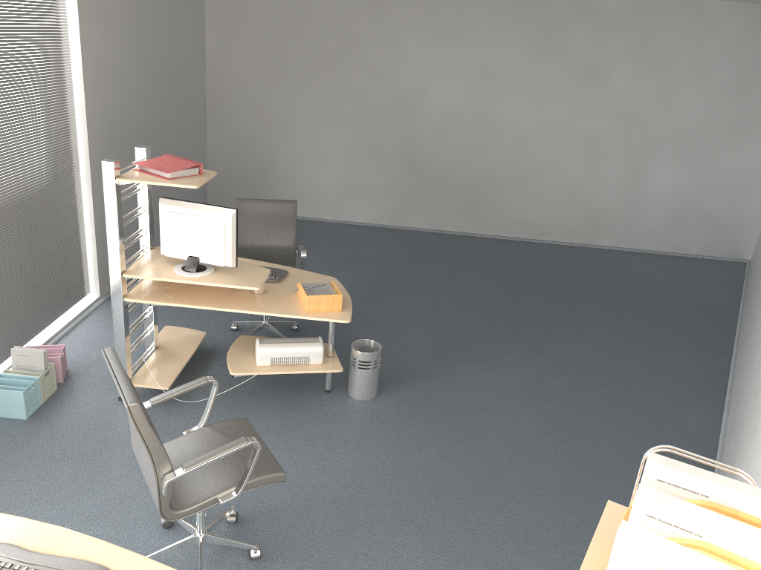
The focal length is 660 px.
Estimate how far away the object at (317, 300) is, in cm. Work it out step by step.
Endpoints: (298, 298), (342, 300)
Actual size ≈ 27.8 cm
Size in pixels = √((342 - 298)² + (300 - 298)²) = 44 px
Depth = focal length · actual size / size in pixels = 660 · 27.8 / 44 = 417.0 cm
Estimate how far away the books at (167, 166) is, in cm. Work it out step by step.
Endpoints: (133, 163), (202, 172)
Actual size ≈ 42.1 cm
Size in pixels = √((202 - 133)² + (172 - 163)²) = 70 px
Depth = focal length · actual size / size in pixels = 660 · 42.1 / 70 = 396.9 cm
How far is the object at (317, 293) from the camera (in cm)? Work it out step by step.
Endpoints: (298, 293), (341, 293)
Actual size ≈ 27.2 cm
Size in pixels = 341 - 298 = 43 px
Depth = focal length · actual size / size in pixels = 660 · 27.2 / 43 = 417.5 cm
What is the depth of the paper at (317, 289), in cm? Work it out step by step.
Endpoints: (304, 289), (333, 289)
Actual size ≈ 18.8 cm
Size in pixels = 333 - 304 = 29 px
Depth = focal length · actual size / size in pixels = 660 · 18.8 / 29 = 427.9 cm
